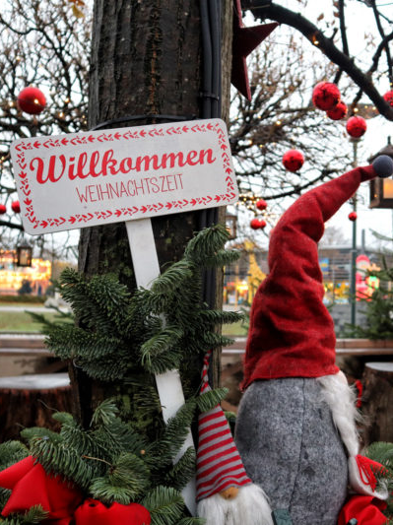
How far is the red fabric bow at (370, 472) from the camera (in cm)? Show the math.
Endpoints: (355, 457), (385, 475)
True size ≈ 7.5 cm
Apparent size = √((385 - 355)² + (475 - 457)²) = 35 px
Focal length ≈ 490 px
Distance = focal length × true size / apparent size = 490 × 7.5 / 35 = 105.0 cm
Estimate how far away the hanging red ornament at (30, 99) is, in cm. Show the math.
Endpoints: (17, 100), (46, 100)
True size ≈ 22.5 cm
Apparent size = 46 - 17 = 29 px
Distance = focal length × true size / apparent size = 490 × 22.5 / 29 = 380.2 cm
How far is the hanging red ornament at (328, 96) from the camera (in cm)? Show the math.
Endpoints: (326, 81), (326, 111)
True size ≈ 18.1 cm
Apparent size = 111 - 81 = 30 px
Distance = focal length × true size / apparent size = 490 × 18.1 / 30 = 295.6 cm
